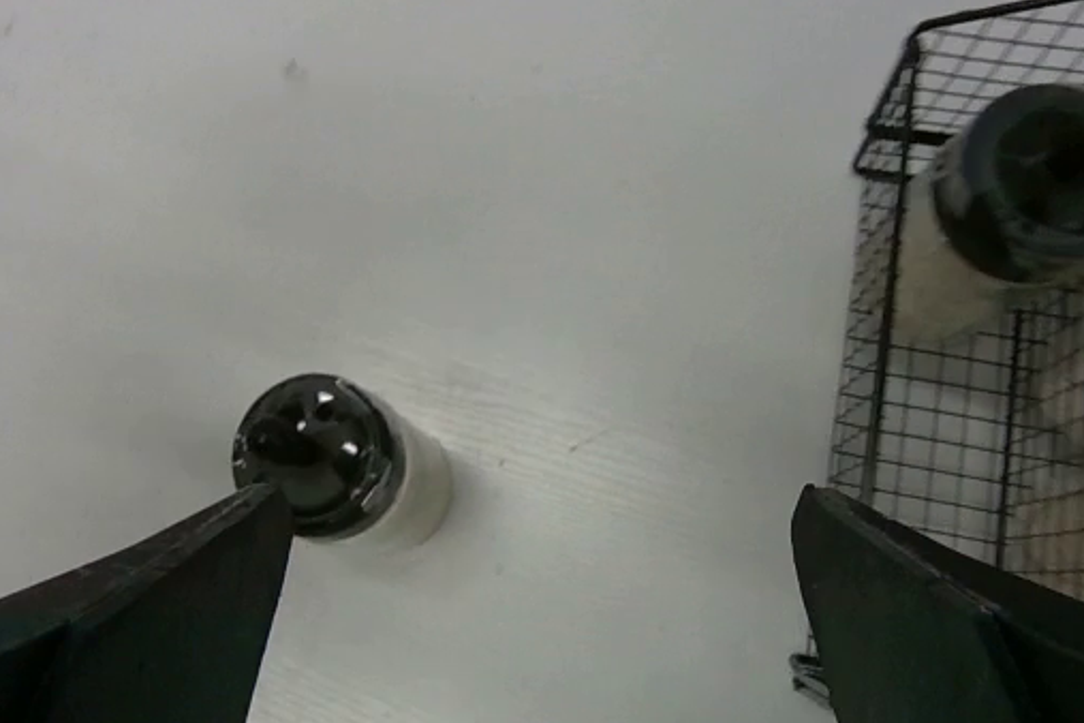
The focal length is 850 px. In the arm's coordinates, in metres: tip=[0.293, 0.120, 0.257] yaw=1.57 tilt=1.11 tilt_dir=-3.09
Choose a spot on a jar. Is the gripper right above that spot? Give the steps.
Jar: pixel (319, 460)
Where the gripper would land: (603, 558)
Offset right in the picture ~ -0.097 m
Offset up in the picture ~ 0.031 m
Picture right, in the arm's axes = (cos(yaw), sin(yaw)) = (cos(1.57), sin(1.57)) = (0.001, 1.000)
Picture up, in the arm's axes = (-sin(yaw), cos(yaw)) = (-1.000, 0.001)
Move = offset right * picture right + offset up * picture up = -0.097 * (0.001, 1.000) + 0.031 * (-1.000, 0.001) = (-0.031, -0.097) m
New position = tip + move = (0.293, 0.120) + (-0.031, -0.097) = (0.262, 0.023) m
Distance to move = sqrt((-0.031)**2 + (-0.097)**2) = 0.102 m
Lined up (within 0.02 m)? 0.102 >= 0.02, so no
